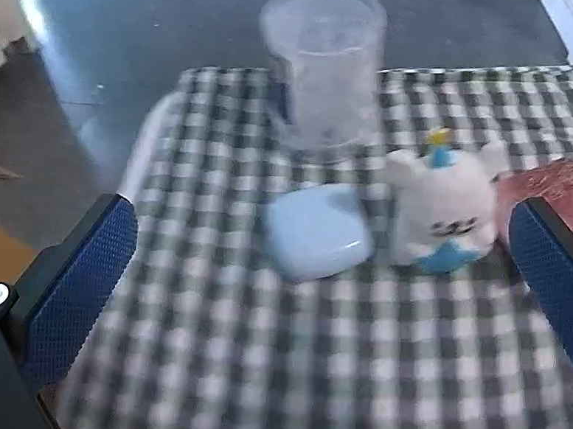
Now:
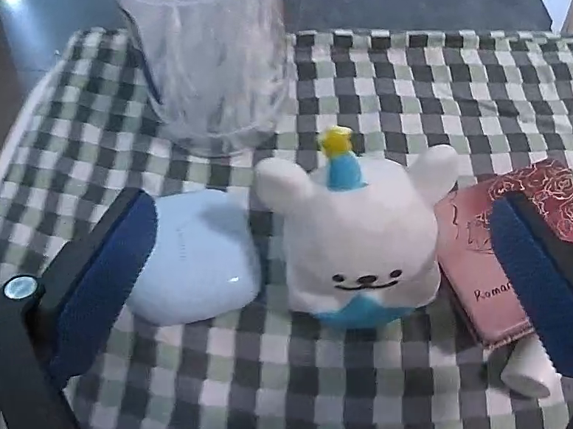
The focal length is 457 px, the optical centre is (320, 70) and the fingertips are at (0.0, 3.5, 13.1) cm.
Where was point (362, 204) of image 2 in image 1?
[453, 176]
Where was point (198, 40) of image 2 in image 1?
[317, 80]
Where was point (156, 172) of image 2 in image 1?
[282, 176]
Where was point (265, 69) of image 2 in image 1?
[366, 99]
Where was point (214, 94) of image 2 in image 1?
[328, 118]
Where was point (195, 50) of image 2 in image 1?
[315, 86]
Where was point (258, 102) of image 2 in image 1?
[360, 123]
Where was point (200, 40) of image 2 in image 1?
[319, 79]
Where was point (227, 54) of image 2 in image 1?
[340, 89]
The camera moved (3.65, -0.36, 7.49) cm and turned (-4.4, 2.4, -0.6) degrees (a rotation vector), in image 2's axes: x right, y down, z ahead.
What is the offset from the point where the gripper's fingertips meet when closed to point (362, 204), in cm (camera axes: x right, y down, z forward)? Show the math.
Same point in image 1: (453, 176)
Lens distortion: too large to triangulate
Estimated depth ≈ 11.1 cm
Right of the camera = (x - centre x) · depth / focal length = (362 - 320) · 11.1 / 457 = 1.0 cm
Down from the camera = (y - centre y) · depth / focal length = (204 - 70) · 11.1 / 457 = 3.3 cm
From the fingertips = (right, down, depth) - fingertips = (1.0, 3.3, 11.1) - (0.0, 3.5, 13.1) = (1.0, -0.2, -2.0) cm
Would closing now pinch that exact spot? yes
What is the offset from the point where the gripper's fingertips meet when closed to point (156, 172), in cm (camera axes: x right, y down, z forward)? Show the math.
Same point in image 1: (282, 176)
Lens distortion: too large to triangulate
Estimated depth ≈ 18.4 cm
Right of the camera ≈ -7.1 cm
Down from the camera ≈ 4.4 cm
From the fingertips = (right, down, depth) - fingertips = (-7.1, 4.4, 18.4) - (0.0, 3.5, 13.1) = (-7.1, 0.9, 5.3) cm
Would closing now pinch that exact spot? no
